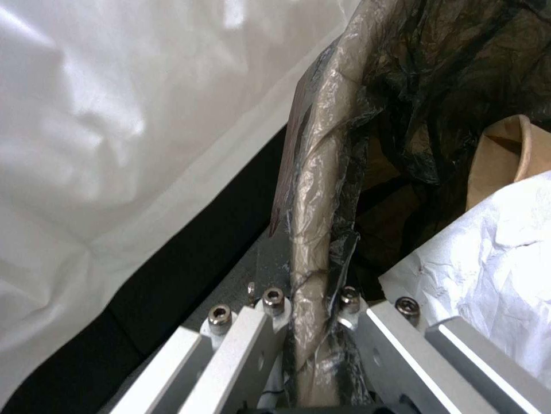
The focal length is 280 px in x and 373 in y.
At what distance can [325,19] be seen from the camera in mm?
311

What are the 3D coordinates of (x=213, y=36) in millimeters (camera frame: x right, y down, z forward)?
(-58, -123, 264)

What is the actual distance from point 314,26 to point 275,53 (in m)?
0.051

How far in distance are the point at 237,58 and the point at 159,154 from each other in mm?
107

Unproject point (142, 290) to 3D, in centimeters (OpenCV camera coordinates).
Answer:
(-17.3, 7.9, 36.5)

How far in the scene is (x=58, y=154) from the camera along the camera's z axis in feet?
0.800

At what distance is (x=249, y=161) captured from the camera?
33.5cm

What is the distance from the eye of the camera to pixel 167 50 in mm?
252

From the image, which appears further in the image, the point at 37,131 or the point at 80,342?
the point at 80,342

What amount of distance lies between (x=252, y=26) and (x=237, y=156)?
0.341 ft

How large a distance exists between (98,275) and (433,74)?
0.330m

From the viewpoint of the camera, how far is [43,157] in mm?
240

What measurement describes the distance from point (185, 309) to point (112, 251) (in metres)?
0.139

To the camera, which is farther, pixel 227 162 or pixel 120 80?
pixel 227 162

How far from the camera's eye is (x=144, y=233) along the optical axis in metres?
0.307

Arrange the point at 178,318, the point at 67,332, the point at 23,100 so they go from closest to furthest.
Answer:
the point at 23,100 → the point at 67,332 → the point at 178,318

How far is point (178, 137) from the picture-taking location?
0.927 ft

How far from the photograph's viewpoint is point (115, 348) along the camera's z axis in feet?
1.227

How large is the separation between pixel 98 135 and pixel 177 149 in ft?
0.230

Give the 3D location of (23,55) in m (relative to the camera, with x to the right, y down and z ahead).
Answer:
(-0.197, -0.090, 0.217)

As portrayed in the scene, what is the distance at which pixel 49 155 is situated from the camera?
0.241 meters

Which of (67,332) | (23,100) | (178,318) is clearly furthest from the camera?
(178,318)

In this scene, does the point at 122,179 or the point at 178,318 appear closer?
the point at 122,179
